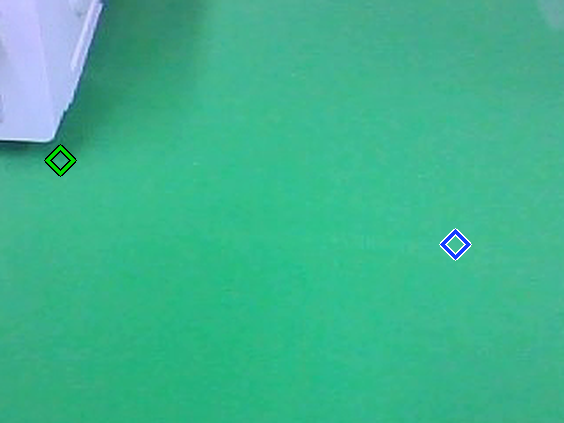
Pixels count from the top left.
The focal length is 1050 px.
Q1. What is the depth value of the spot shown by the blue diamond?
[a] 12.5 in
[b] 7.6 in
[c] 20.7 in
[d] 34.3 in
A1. [c] 20.7 in

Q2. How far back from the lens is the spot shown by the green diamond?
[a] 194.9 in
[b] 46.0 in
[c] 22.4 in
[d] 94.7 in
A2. [c] 22.4 in

